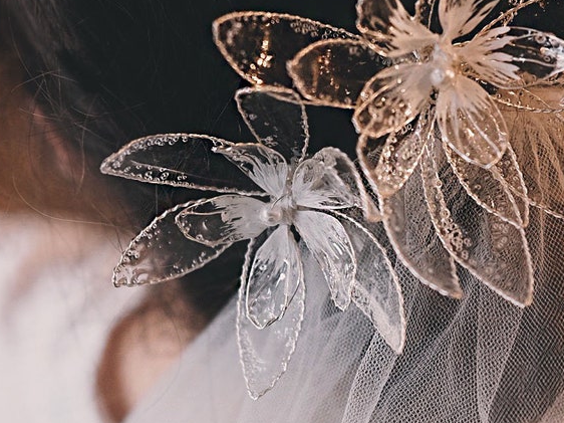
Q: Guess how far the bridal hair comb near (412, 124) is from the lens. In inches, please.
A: It's roughly 10.3 in from the lens.
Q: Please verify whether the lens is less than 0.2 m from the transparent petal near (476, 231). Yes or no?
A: no
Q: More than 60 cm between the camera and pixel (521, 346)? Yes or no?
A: no
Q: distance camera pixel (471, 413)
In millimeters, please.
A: 297 mm.
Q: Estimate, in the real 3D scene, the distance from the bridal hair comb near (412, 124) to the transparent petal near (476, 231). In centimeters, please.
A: My estimate is 3.4 cm.
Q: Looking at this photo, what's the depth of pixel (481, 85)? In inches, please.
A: I'd estimate 10.6 in.
